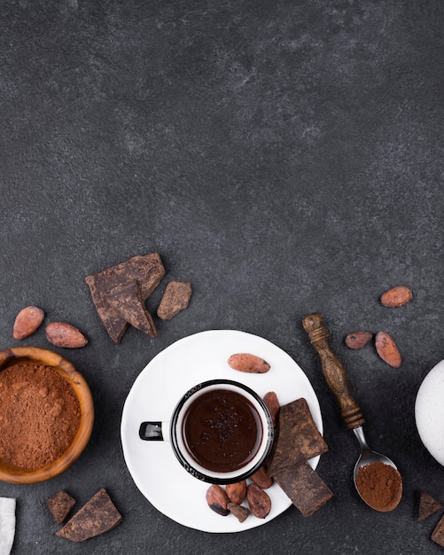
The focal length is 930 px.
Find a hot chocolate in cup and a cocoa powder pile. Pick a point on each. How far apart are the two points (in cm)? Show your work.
Hot chocolate in cup: pixel (217, 431), depth ≈ 57.2 cm
Cocoa powder pile: pixel (379, 486), depth ≈ 59.8 cm
Offset in the image plane ≈ 11.1 cm
Depth offset = 59.8 − 57.2 = 2.6 cm
Straight-line distance = √(offset in the image plane² + depth offset²) = √(11.1² + 2.6²) = 11.4 cm
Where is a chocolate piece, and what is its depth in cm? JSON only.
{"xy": [121, 277], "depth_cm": 62.4}
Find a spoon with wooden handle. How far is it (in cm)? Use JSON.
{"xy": [352, 416], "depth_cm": 60.0}
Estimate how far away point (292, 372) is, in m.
0.583
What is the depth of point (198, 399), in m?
0.570
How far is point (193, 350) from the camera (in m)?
0.586
